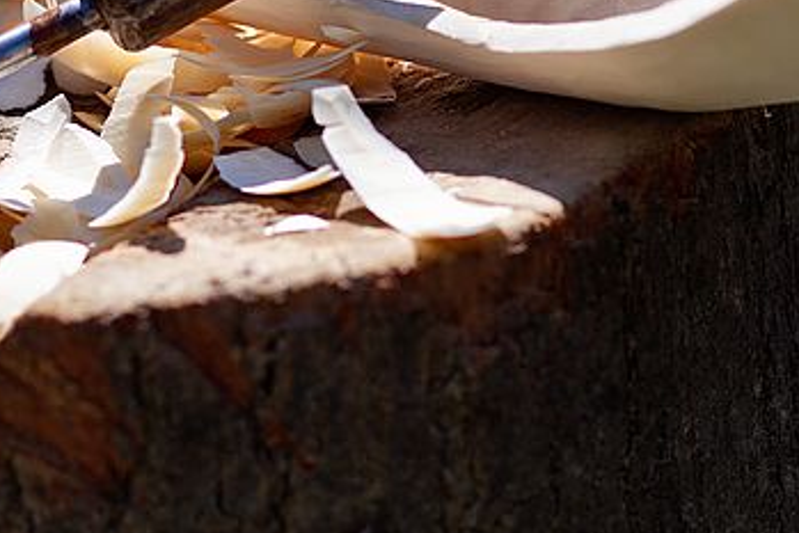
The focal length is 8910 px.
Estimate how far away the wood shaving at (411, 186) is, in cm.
161.7
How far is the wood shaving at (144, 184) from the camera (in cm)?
162.6
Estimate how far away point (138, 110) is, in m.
1.645
